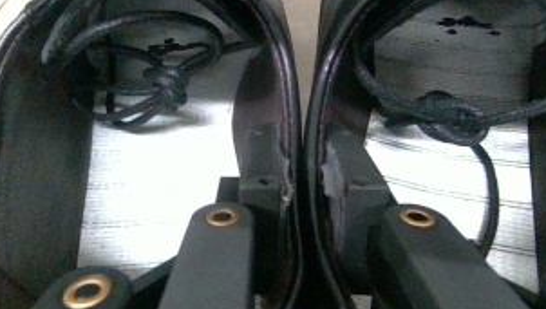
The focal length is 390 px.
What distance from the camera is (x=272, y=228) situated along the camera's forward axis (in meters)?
0.082

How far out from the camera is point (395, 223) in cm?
7.3

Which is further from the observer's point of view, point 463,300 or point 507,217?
point 507,217

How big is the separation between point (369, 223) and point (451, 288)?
25 mm

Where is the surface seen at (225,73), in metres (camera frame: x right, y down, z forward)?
(-0.029, -0.049, 0.236)

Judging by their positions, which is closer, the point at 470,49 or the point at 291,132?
the point at 291,132

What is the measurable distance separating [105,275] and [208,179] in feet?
0.527

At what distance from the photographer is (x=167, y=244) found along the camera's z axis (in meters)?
0.204

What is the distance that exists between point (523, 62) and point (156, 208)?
0.707ft

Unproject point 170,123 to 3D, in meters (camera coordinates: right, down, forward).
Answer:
(-0.062, -0.019, 0.235)

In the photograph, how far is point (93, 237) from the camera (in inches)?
7.95

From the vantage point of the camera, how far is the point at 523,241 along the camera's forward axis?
193 millimetres

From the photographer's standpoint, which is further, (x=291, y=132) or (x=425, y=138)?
(x=425, y=138)

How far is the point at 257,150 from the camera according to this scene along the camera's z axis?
0.097 m

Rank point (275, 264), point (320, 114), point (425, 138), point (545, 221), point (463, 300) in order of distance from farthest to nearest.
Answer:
point (425, 138), point (545, 221), point (320, 114), point (275, 264), point (463, 300)

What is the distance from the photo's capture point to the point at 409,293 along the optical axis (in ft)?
0.208

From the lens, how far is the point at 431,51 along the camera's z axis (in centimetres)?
22.8

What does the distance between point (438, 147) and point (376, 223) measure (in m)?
0.156

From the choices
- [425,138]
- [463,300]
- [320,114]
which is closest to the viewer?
[463,300]

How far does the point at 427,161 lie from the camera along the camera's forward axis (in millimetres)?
215

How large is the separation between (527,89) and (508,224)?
75 millimetres

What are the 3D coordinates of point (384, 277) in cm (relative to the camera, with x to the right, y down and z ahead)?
(2.0, 2.3, 7.4)

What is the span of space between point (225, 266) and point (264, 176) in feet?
0.090
